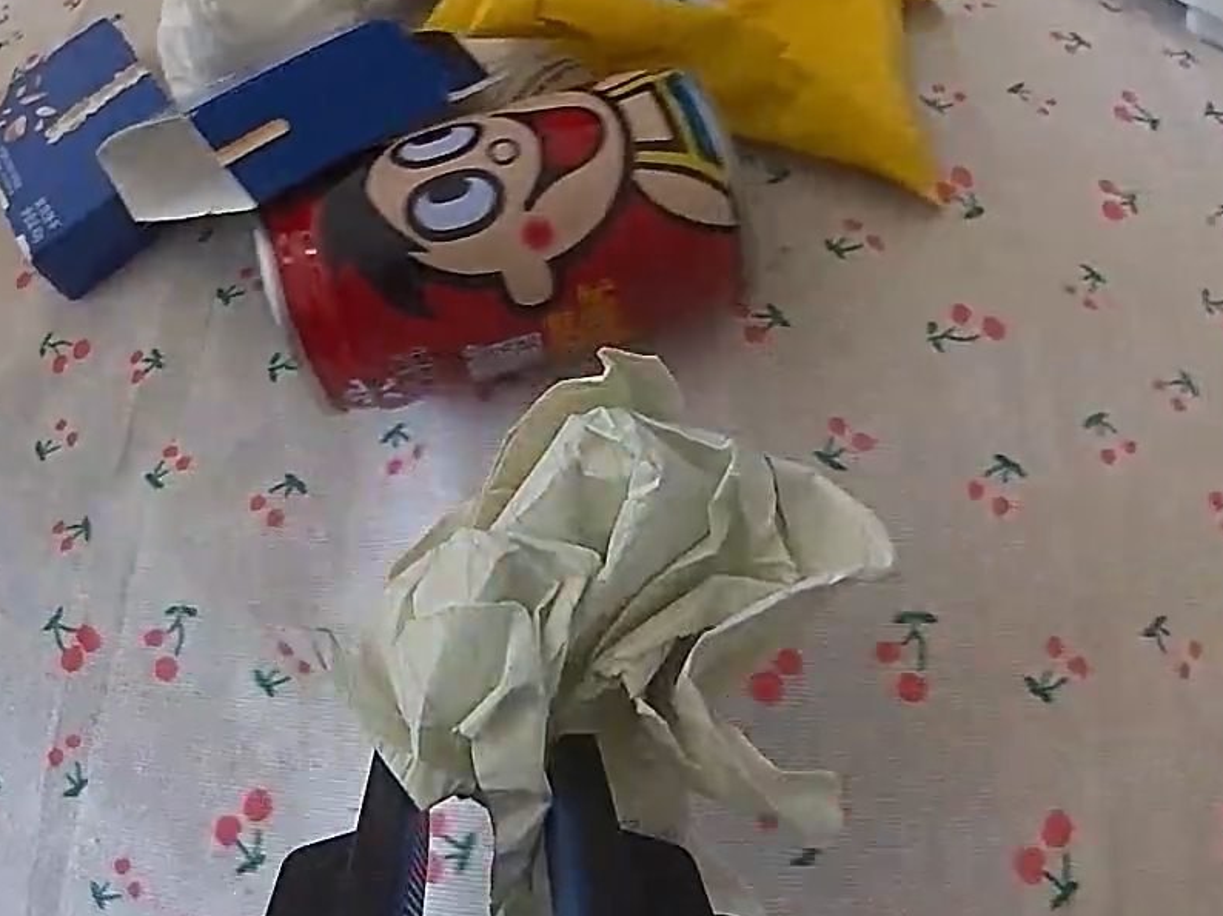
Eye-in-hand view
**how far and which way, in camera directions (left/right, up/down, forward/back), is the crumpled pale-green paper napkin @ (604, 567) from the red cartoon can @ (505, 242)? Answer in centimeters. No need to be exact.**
1 cm right, then 5 cm down, then 4 cm back

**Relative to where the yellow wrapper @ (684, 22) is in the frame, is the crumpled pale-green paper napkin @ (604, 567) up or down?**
Down

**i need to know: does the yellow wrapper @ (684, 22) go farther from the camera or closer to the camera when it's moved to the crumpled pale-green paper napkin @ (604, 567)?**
Closer

